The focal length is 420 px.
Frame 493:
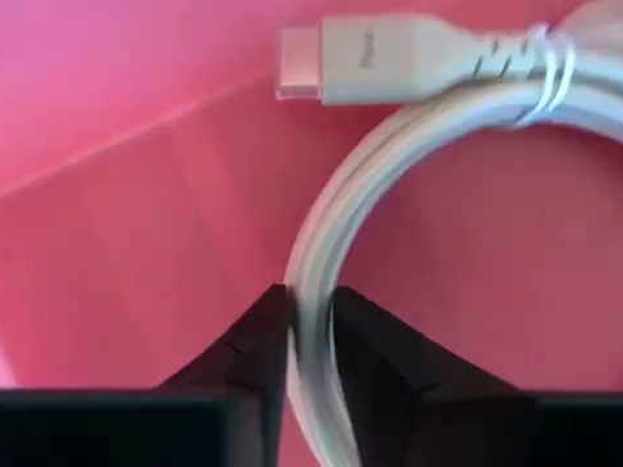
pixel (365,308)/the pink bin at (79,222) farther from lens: pink bin at (79,222)
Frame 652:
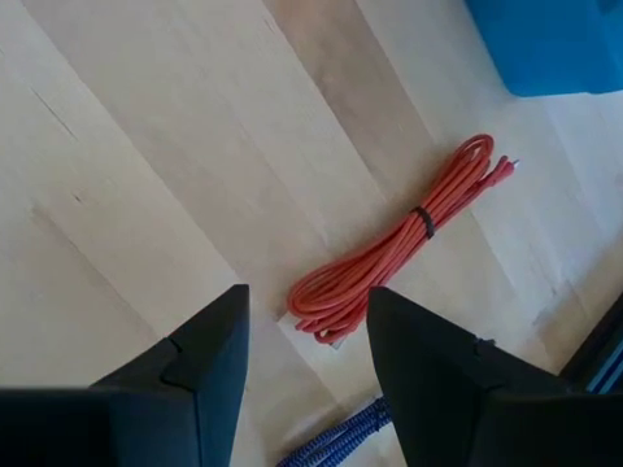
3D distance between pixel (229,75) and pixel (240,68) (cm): 0.7
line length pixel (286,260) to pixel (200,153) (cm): 6.9
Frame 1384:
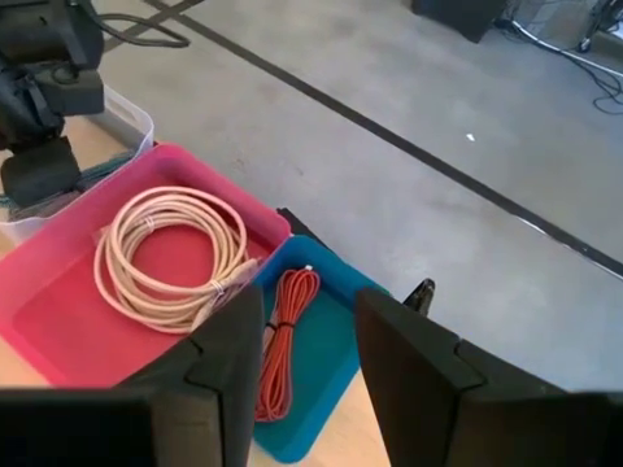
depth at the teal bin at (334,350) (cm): 44.3
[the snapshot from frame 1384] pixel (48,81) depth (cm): 35.0
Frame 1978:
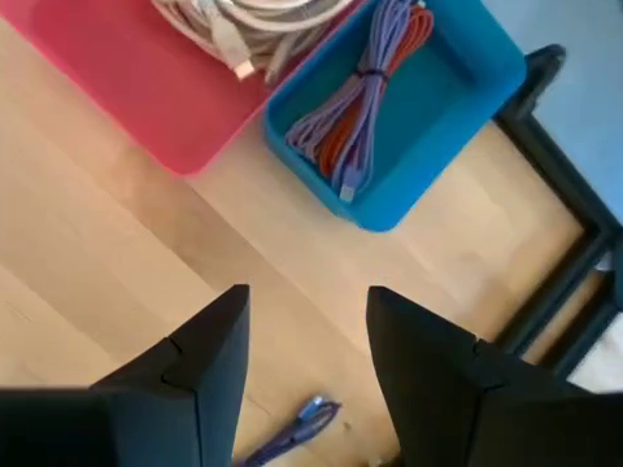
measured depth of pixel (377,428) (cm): 39.1
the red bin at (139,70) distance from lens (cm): 31.4
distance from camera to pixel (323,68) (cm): 35.1
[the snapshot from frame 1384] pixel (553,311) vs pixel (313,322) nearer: pixel (313,322)
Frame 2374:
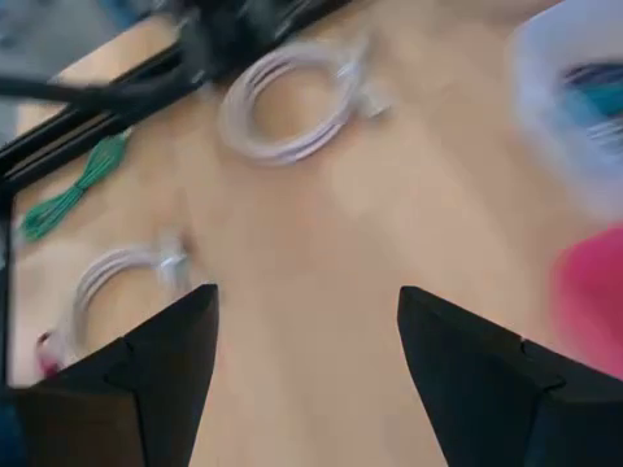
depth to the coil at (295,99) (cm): 43.5
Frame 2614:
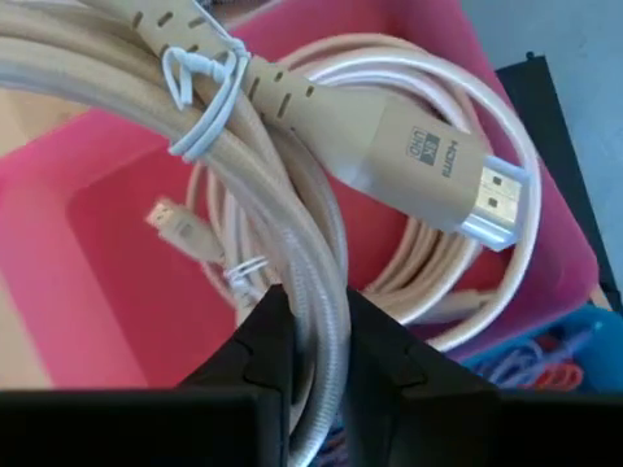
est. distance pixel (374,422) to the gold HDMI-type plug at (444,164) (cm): 5.3
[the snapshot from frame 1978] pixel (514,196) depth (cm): 42.1
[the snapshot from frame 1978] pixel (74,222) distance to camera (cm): 30.6
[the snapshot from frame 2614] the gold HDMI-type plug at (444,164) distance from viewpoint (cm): 9.0
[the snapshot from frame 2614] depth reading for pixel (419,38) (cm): 22.9
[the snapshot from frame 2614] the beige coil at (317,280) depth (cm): 8.4
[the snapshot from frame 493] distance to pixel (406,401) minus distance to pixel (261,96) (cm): -5.3
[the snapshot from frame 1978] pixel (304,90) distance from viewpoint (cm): 34.8
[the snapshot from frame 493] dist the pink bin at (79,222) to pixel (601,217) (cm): 15.0
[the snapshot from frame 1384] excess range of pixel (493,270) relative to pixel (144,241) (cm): 118.0
